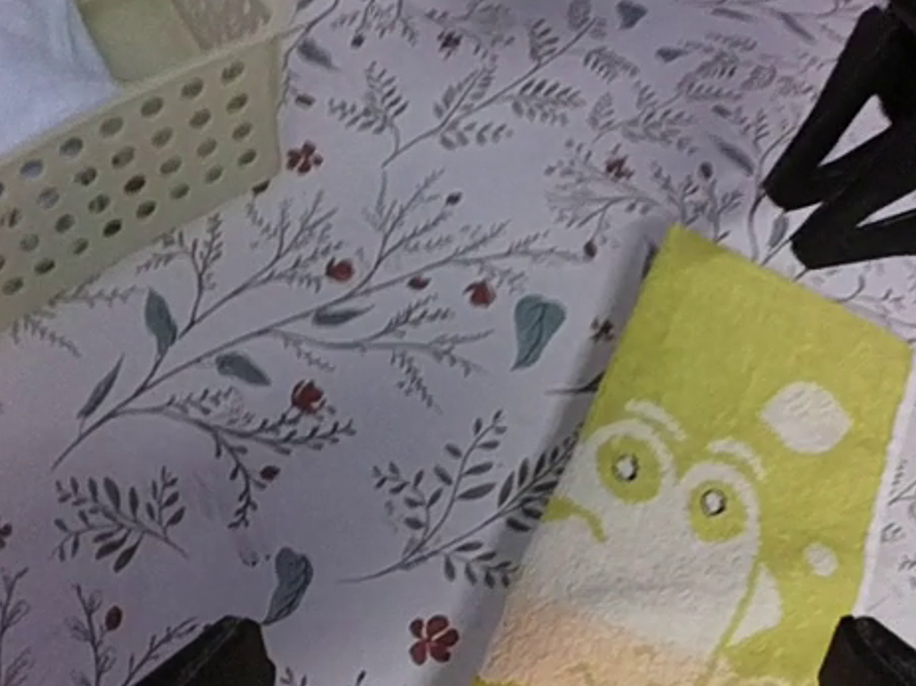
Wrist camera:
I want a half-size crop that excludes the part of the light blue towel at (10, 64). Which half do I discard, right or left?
left
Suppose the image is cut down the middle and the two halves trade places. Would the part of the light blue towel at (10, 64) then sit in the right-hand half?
yes
